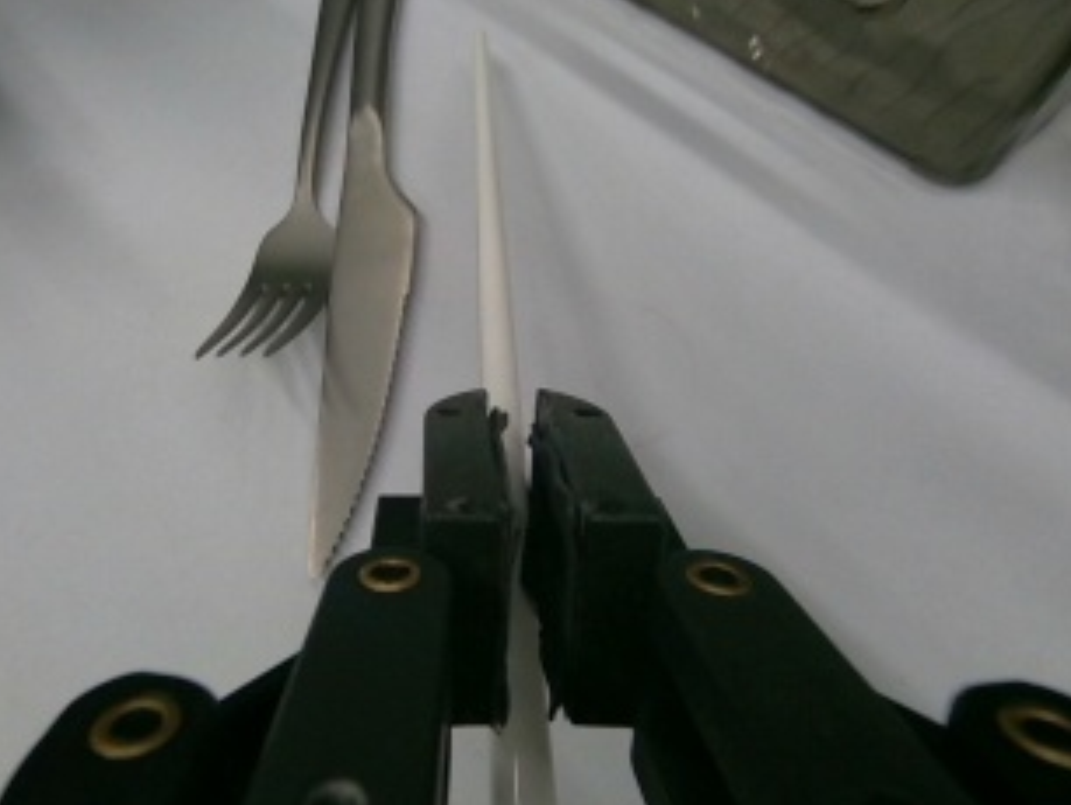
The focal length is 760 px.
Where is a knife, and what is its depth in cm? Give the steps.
Location: (379, 222)
Opposite edges: (334, 274), (410, 281)
Span in pixels = √((410 - 334)² + (281 - 274)²) = 76 px
Actual span ≈ 2.0 cm
Distance from the camera = focal length · actual span / span in pixels = 760 · 2.0 / 76 = 20.0 cm
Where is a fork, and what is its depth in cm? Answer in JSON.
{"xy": [281, 299], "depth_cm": 19.6}
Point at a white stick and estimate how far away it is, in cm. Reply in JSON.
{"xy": [523, 750], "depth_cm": 8.3}
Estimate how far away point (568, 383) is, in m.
0.175
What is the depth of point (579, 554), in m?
0.070
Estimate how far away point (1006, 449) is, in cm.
15.4
